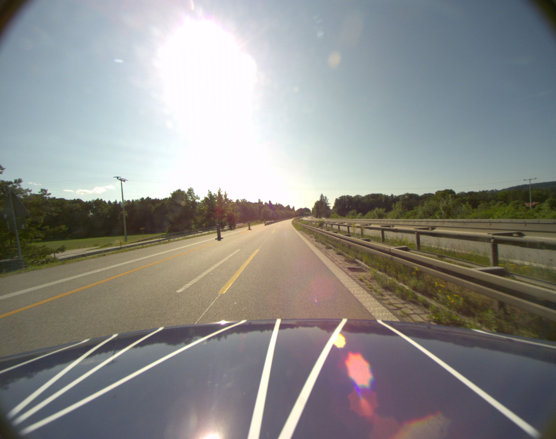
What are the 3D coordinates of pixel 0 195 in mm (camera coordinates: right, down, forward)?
(-11365, -1061, 7968)

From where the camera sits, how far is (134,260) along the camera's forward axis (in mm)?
8639

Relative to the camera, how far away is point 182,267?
7040 millimetres

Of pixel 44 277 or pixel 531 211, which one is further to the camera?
pixel 531 211

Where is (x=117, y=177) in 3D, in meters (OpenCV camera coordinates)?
(-33.42, -9.20, 40.28)

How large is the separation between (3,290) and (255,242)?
10479 mm

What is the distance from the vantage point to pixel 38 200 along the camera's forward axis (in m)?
9.70

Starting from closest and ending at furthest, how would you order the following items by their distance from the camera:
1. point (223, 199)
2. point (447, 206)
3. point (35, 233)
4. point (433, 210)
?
1. point (35, 233)
2. point (447, 206)
3. point (433, 210)
4. point (223, 199)

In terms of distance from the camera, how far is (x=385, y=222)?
21.3 meters

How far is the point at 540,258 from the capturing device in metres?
3.12

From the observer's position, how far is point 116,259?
29.3 ft

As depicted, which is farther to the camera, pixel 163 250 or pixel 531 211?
pixel 531 211

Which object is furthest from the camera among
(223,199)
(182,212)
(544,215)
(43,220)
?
(182,212)

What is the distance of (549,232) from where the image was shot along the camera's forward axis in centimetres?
822

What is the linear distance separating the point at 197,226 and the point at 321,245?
69.0m

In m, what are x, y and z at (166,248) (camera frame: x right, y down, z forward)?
(-7.08, 1.69, 12.26)

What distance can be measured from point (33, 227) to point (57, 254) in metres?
1.73

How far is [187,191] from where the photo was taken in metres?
68.7

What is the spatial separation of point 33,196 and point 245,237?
12801mm

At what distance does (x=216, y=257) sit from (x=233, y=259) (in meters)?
0.98

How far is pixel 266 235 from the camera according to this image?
20146 mm

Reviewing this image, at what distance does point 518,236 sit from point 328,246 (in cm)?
891

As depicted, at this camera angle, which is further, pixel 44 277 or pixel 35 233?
pixel 35 233
